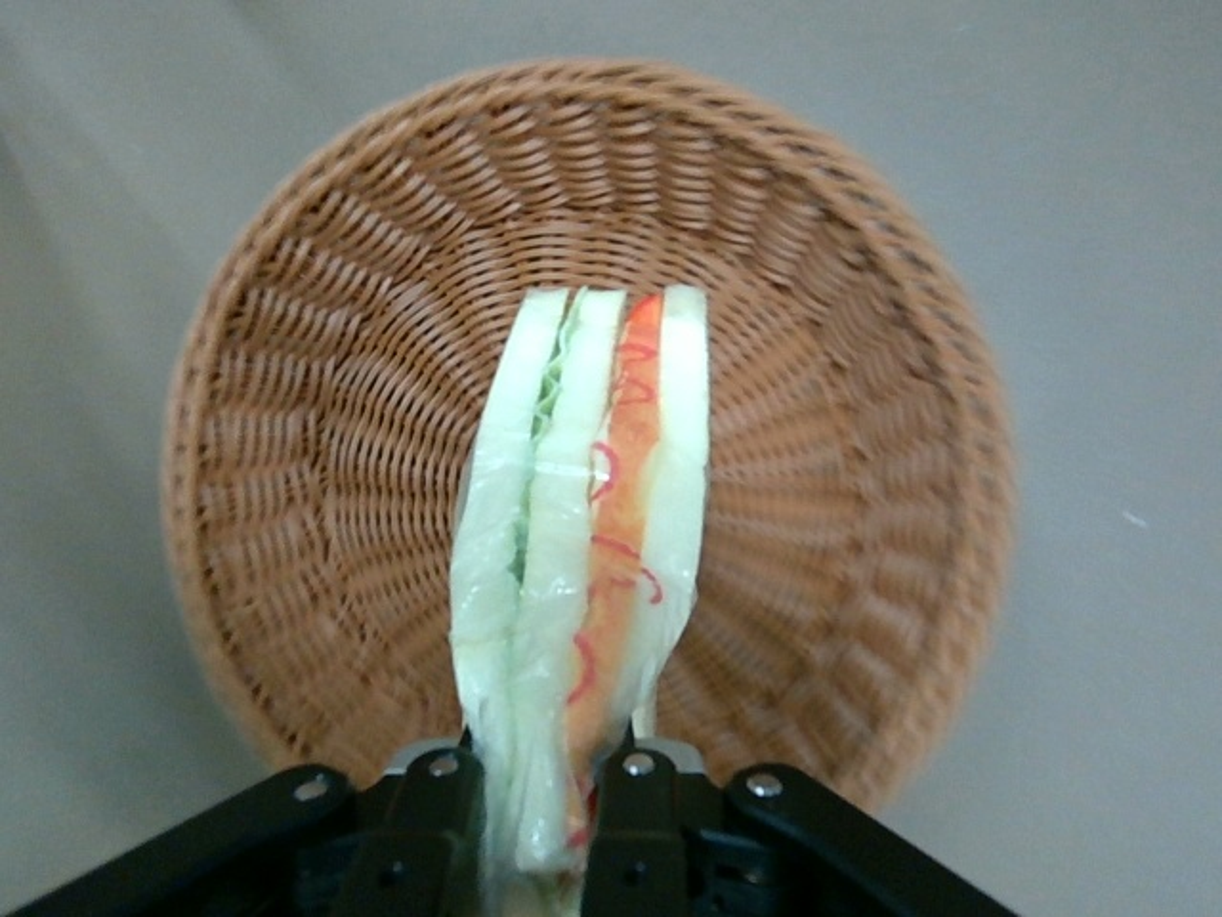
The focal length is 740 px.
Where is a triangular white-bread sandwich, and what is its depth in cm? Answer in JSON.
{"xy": [575, 562], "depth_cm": 13.8}
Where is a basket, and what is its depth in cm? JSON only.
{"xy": [354, 319], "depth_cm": 29.5}
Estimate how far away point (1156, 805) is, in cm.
28.7
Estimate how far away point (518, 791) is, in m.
0.124
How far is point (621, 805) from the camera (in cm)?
10.6
